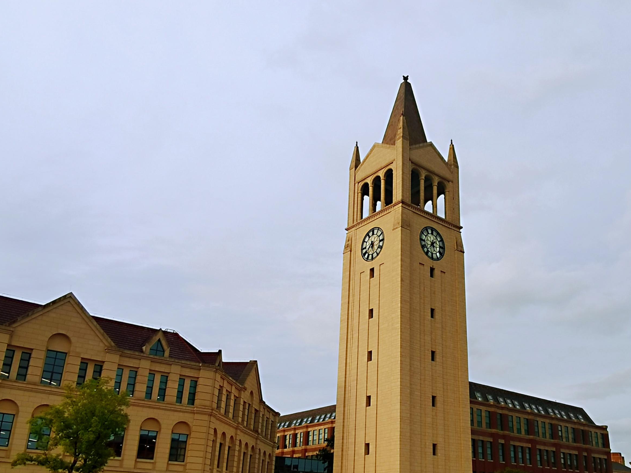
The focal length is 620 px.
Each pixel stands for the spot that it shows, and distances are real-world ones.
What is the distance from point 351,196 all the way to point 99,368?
35133mm

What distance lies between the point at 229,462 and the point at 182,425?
9.28 m

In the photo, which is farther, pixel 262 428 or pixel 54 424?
pixel 262 428

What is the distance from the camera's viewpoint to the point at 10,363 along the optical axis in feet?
146

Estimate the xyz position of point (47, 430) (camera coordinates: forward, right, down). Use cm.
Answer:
(4519, -1862, 1374)

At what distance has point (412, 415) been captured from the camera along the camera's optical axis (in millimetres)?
54815

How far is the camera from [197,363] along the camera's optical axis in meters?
50.3

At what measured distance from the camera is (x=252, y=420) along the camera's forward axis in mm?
63066

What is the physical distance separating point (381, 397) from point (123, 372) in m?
22.8

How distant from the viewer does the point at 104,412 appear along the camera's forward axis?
32.6 m

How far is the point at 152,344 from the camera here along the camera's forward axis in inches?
1976

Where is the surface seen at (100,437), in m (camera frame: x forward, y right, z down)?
(32.67, -10.89, 10.38)

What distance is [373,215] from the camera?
66558 millimetres

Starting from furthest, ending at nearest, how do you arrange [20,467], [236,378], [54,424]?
1. [236,378]
2. [20,467]
3. [54,424]

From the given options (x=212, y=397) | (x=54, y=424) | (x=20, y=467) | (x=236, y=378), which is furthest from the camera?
(x=236, y=378)

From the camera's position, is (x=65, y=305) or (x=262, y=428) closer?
(x=65, y=305)

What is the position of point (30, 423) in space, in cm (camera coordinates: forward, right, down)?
(3397, -1480, 991)

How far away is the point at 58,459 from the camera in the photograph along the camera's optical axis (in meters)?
32.1

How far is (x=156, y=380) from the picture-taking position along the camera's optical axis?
48569mm

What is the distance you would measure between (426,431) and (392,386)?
17.3ft

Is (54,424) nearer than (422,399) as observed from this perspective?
Yes

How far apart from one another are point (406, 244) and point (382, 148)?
534 inches

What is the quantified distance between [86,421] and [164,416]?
52.3 feet
